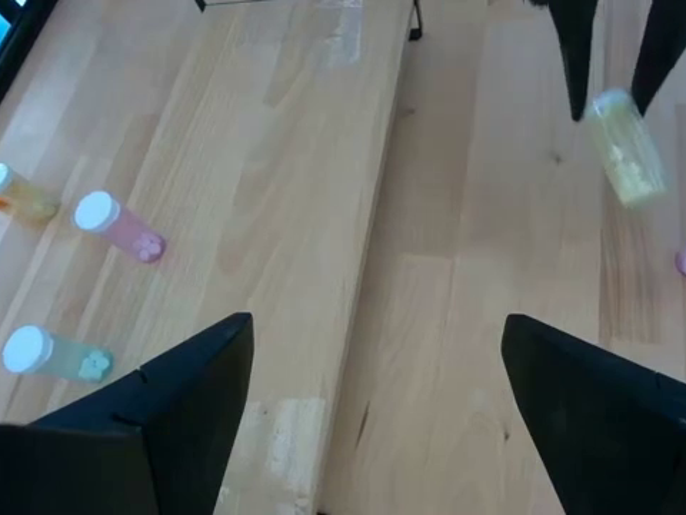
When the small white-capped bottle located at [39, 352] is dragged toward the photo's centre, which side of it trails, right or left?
left
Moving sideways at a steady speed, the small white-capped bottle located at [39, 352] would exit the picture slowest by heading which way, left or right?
right
